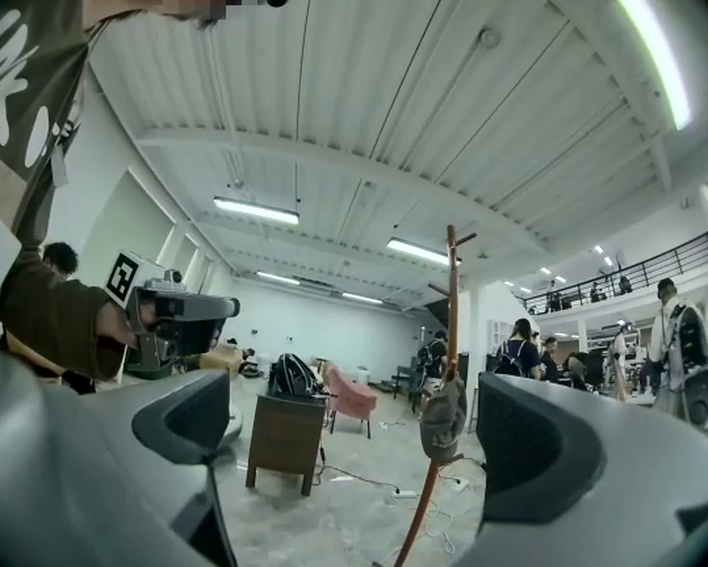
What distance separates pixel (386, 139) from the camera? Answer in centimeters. 155.2 cm or so.
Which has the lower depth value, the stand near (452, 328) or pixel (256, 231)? Pretty sure it's the stand near (452, 328).
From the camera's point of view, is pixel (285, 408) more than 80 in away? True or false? false
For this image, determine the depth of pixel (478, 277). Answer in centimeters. About 365.6 cm.
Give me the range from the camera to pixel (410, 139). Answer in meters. It's roughly 1.511 m from the lens.
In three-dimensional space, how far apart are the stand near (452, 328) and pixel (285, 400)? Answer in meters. About 1.179 m apart.
